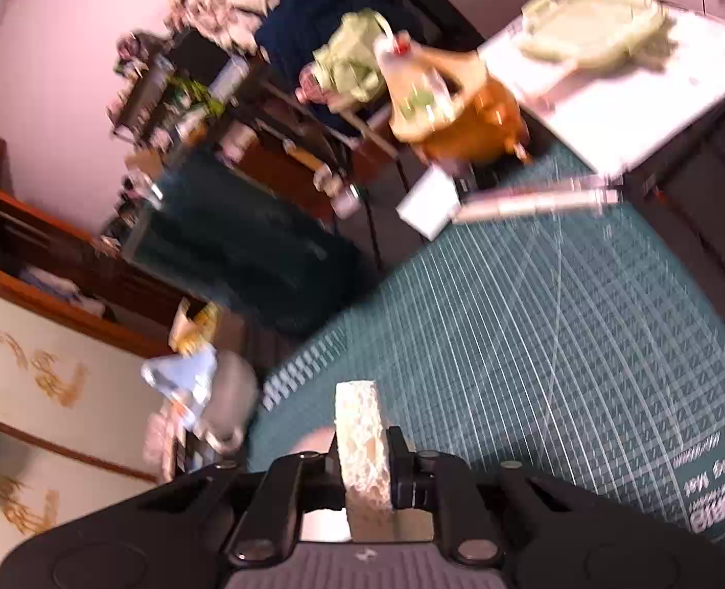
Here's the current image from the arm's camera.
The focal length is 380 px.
Question: Camera distance of the spot at (300, 261)? Tell me briefly.
Answer: It's roughly 13.2 inches from the lens.

Question: Check the photo: how much farther is the spot at (391, 414) than the spot at (589, 244)? Tell me briefly.
Answer: Roughly 2.6 inches farther from the camera.

Question: Which object has the greater depth, the spot at (579, 124) or the spot at (588, 329)? Tell me briefly.
Answer: The spot at (579, 124) is the farther one.

Question: The spot at (359, 416) — depth? Tell me briefly.
Answer: About 4.2 inches from the camera.

